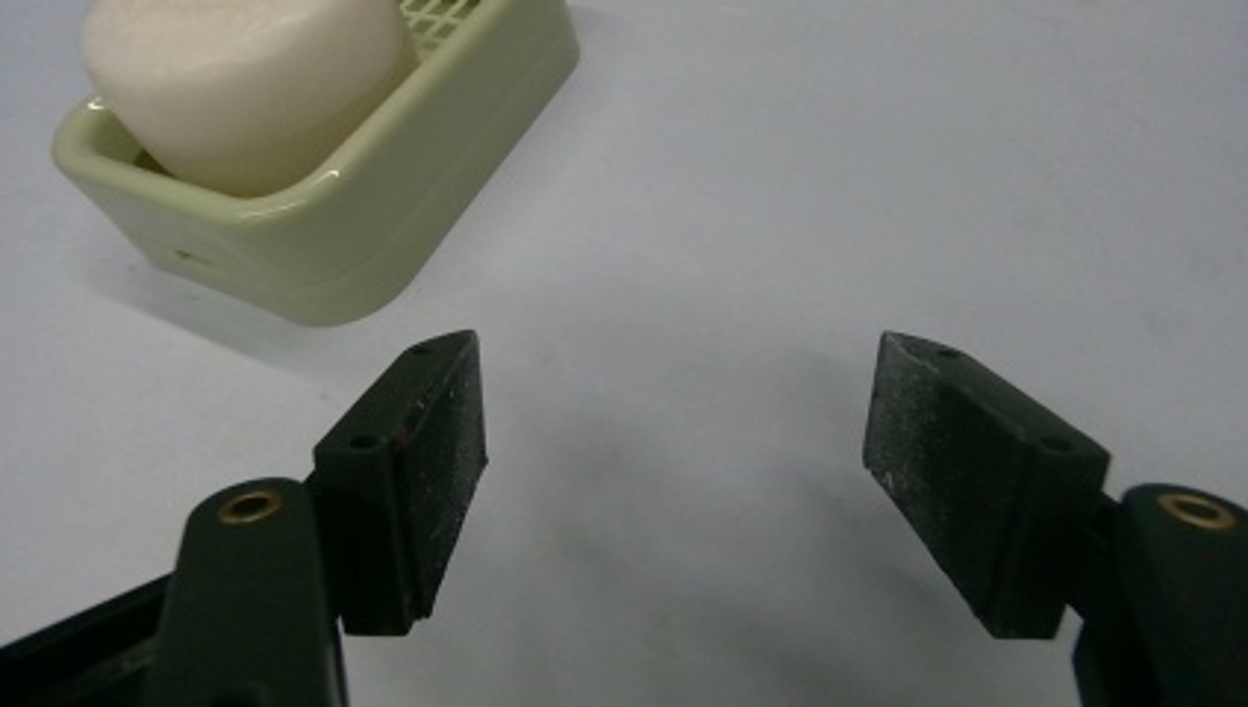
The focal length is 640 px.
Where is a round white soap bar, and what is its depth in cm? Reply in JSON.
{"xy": [239, 81], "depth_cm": 12.3}
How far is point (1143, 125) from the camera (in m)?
0.152
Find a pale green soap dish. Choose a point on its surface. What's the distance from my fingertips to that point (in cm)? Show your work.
Where the fingertips would meet: at (673, 390), depth ~ 11.2 cm
Pale green soap dish: at (319, 248), depth ~ 13.2 cm
Forward = object depth - fingertip depth = 13.2 - 11.2 = 2.0 cm
Right of the fingertips ~ -7.2 cm
Down from the fingertips ~ -2.8 cm
Distance = sqrt(forward**2 + right**2 + down**2) = sqrt(2.0**2 + (-7.2)**2 + (-2.8)**2) = 8.0 cm
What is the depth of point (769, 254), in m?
0.145
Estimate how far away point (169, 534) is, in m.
0.127
